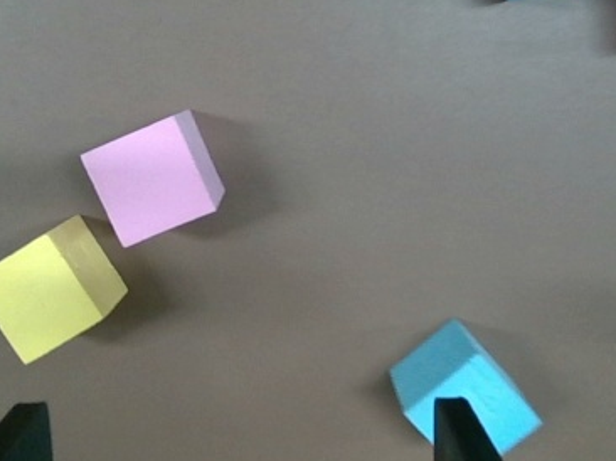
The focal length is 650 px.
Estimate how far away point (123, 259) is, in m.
0.446
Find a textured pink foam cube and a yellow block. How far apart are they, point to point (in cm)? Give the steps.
Textured pink foam cube: at (157, 180), depth ≈ 37.4 cm
Yellow block: at (56, 286), depth ≈ 38.7 cm
Gap across the image ≈ 8.9 cm
Depth gap = 38.7 - 37.4 = 1.3 cm
Distance = √(gap across the image² + depth gap²) = √(8.9² + 1.3²) = 9.0 cm
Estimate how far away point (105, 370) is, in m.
0.457
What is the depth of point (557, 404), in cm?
45.3
